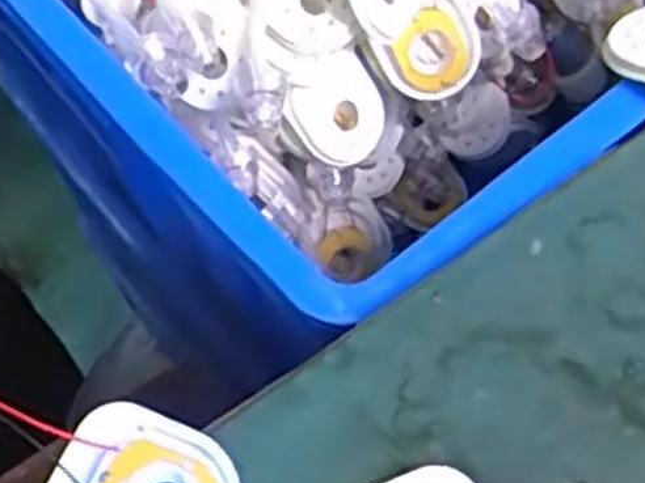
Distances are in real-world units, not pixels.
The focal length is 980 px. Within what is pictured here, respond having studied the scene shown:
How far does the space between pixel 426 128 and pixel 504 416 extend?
305 millimetres

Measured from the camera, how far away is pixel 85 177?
646 mm

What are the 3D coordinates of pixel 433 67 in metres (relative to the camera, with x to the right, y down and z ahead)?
(0.056, -0.088, 0.496)

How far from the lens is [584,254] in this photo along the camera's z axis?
1.130ft

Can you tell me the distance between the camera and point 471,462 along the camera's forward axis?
1.003 ft

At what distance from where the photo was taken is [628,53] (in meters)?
0.392

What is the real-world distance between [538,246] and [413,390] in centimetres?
7.1

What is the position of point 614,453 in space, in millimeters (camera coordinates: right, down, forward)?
(91, 66, 305)

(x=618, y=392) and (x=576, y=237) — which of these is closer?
(x=618, y=392)

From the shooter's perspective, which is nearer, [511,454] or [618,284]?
[511,454]

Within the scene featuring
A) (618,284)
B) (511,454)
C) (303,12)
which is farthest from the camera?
(303,12)

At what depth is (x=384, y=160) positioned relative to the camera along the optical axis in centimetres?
59.0

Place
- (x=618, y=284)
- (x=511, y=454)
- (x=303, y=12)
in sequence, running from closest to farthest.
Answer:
(x=511, y=454)
(x=618, y=284)
(x=303, y=12)

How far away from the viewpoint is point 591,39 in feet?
1.875

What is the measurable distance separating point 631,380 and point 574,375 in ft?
0.058

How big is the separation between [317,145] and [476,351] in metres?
0.179

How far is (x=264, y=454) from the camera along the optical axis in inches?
12.20

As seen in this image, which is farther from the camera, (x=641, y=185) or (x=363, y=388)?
(x=641, y=185)

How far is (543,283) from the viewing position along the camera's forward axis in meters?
0.339

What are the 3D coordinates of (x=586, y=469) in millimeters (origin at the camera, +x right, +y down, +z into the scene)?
(82, 70, 303)

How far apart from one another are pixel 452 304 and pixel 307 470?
3.01 inches

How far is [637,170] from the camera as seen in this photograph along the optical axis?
363mm

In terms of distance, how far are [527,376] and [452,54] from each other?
0.718 feet
